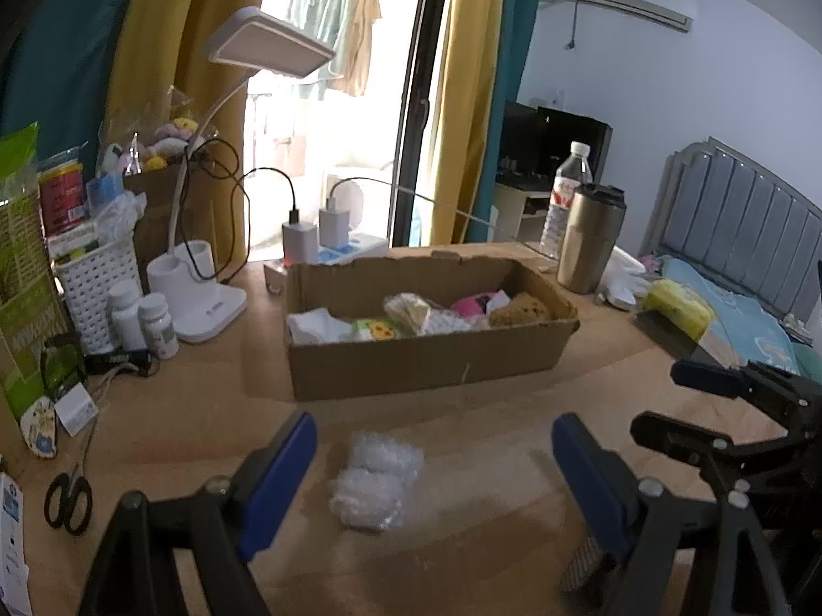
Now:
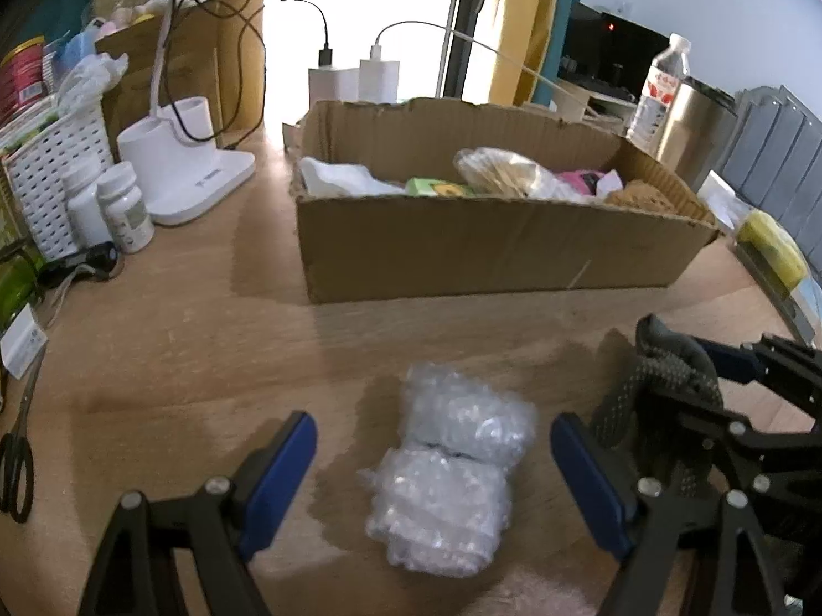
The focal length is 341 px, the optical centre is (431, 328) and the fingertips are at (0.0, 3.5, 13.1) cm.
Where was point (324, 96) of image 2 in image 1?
[295, 255]
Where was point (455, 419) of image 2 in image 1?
[374, 454]
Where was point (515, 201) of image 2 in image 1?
[412, 338]
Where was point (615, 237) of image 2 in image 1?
[482, 347]
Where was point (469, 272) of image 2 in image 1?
[389, 379]
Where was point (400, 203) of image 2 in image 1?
[343, 348]
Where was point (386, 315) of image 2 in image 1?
[341, 408]
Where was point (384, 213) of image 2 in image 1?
[335, 353]
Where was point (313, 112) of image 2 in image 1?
[289, 272]
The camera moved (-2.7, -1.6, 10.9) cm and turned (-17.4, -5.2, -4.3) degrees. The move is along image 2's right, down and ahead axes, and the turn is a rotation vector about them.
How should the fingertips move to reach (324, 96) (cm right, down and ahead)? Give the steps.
Match in image 1: (295, 255)
Lens distortion: too large to triangulate
Depth by eye: about 22.8 cm
Right of the camera: about -9.0 cm
Down from the camera: about -19.6 cm
Offset = (right, down, depth) - fingertips = (-9.0, -19.6, 22.8) - (0.0, 3.5, 13.1) = (-9.0, -23.1, 9.7) cm
Between the fingers? no
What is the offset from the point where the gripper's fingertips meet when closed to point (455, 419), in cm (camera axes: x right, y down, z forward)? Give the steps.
Match in image 1: (374, 454)
Lens distortion: too large to triangulate
Depth by eye: about 10.4 cm
Right of the camera = (x - centre x) * depth / focal length = (455 - 431) * 10.4 / 341 = 0.7 cm
Down from the camera = (y - centre y) * depth / focal length = (419 - 328) * 10.4 / 341 = 2.8 cm
Offset = (right, down, depth) - fingertips = (0.7, 2.8, 10.4) - (0.0, 3.5, 13.1) = (0.7, -0.7, -2.7) cm
Between the fingers? maybe
